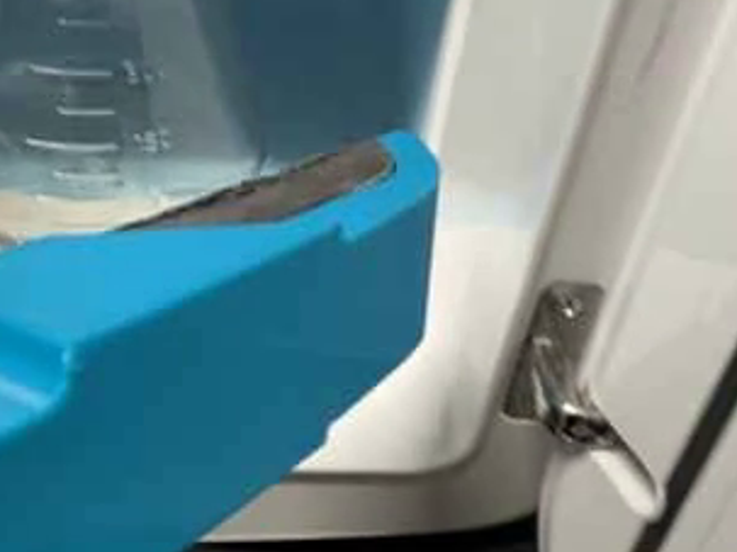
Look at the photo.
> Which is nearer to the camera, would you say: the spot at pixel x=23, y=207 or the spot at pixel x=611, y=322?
spot at pixel x=611, y=322
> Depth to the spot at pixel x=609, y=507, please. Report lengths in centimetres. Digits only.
18.6
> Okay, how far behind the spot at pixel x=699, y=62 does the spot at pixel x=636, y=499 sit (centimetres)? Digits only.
2.4
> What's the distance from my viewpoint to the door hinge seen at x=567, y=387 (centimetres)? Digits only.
18.9
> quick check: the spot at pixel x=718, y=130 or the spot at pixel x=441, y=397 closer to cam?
spot at pixel x=718, y=130
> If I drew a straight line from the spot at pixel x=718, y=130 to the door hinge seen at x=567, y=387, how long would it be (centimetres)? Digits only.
5.7
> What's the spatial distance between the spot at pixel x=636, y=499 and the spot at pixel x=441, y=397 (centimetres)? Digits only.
5.5
